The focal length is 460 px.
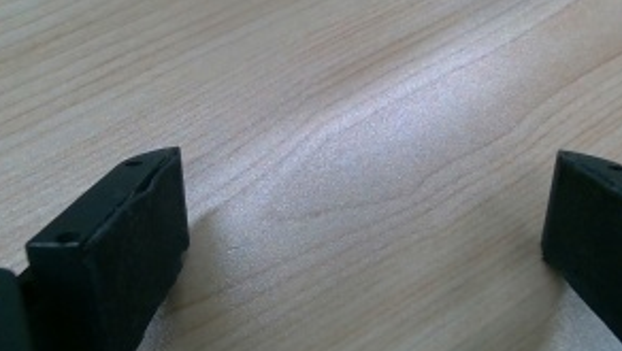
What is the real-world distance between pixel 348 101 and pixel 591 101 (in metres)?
0.064

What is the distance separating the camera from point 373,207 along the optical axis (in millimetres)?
108

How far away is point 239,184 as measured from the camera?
0.364 feet

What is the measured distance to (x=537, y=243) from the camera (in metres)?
0.103

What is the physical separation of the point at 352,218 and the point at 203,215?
3.4 centimetres

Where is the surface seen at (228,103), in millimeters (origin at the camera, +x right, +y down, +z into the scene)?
(-21, -19, 121)

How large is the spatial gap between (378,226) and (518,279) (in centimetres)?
3.2

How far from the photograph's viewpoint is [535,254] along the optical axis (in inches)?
4.02

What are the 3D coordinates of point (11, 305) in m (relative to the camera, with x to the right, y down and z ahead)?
(-0.035, 0.015, 0.056)

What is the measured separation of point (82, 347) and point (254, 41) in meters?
0.090

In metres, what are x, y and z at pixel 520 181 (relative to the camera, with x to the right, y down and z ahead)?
(0.050, 0.001, 0.109)

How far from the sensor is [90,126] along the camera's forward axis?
0.388 ft

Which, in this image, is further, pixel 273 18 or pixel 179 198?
pixel 273 18

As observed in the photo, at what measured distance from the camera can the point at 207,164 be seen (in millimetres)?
113

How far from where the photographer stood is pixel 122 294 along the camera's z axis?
68 mm

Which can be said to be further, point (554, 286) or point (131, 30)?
point (131, 30)

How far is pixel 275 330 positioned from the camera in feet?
0.318

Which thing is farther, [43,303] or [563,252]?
[563,252]

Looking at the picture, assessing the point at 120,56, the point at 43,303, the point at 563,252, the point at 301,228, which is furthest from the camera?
the point at 120,56

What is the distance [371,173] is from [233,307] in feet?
0.143

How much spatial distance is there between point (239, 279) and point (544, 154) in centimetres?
7.9

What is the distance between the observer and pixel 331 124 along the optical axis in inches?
4.62

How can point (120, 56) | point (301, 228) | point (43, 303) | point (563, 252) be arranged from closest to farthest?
point (43, 303) → point (563, 252) → point (301, 228) → point (120, 56)
